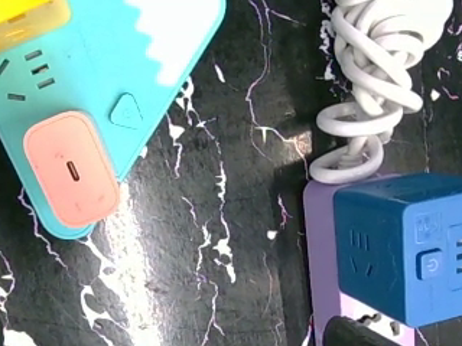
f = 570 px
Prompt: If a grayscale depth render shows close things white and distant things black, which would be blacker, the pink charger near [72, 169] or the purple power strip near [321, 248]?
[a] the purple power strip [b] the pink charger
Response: [a]

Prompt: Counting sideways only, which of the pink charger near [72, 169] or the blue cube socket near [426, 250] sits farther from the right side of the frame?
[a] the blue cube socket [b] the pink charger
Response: [b]

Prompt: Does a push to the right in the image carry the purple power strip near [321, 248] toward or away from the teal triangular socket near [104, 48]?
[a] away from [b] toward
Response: [a]

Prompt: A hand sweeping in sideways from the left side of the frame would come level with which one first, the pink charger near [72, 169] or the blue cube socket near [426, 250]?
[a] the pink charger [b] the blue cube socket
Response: [a]

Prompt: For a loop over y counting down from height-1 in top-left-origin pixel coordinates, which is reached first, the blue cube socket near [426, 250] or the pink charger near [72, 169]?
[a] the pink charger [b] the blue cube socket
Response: [b]

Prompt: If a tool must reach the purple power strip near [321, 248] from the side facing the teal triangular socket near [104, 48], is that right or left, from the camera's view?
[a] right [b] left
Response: [b]

